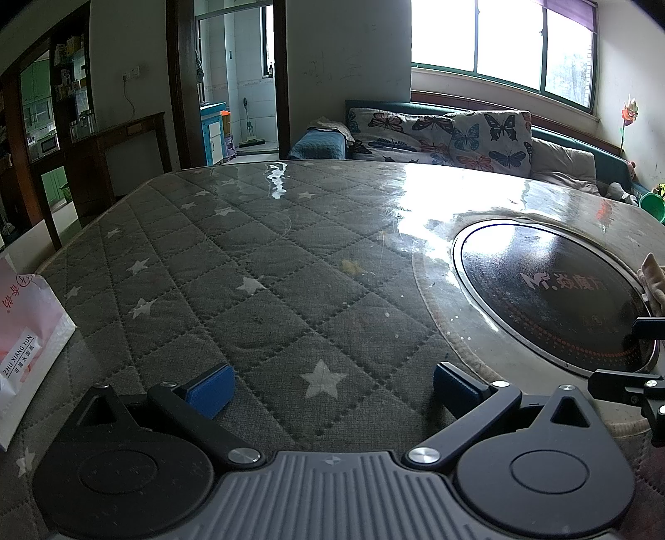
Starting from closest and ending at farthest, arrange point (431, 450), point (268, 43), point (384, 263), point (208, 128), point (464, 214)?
point (431, 450) → point (384, 263) → point (464, 214) → point (208, 128) → point (268, 43)

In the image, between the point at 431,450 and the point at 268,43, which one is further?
the point at 268,43

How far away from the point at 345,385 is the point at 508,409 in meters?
0.090

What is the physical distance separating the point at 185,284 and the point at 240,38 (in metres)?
4.342

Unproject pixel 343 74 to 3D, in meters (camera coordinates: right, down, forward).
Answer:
(0.061, -1.323, 1.528)

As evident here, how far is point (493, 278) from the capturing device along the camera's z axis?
0.225m

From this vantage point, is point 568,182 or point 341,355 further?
point 568,182

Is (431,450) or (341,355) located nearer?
(431,450)

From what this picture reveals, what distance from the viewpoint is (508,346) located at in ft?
0.556

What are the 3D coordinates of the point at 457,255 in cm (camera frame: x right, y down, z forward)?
(10.8, -3.2, 25.1)

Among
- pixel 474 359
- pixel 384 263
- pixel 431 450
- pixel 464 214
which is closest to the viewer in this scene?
pixel 431 450

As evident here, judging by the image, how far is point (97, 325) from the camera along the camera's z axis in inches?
7.08

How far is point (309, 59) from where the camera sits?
1.480 m

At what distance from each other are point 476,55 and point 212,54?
302.1 cm

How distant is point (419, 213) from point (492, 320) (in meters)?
0.168

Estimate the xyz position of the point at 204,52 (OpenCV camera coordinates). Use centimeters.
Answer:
(-156.4, -291.0, 265.1)

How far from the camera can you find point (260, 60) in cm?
302.9

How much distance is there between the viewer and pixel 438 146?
149.5 centimetres

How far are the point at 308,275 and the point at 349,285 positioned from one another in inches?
1.27

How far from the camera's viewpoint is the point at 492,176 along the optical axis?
46.6 cm

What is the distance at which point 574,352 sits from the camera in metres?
0.160

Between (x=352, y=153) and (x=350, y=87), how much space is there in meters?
0.534

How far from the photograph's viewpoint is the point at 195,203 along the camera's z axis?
352mm
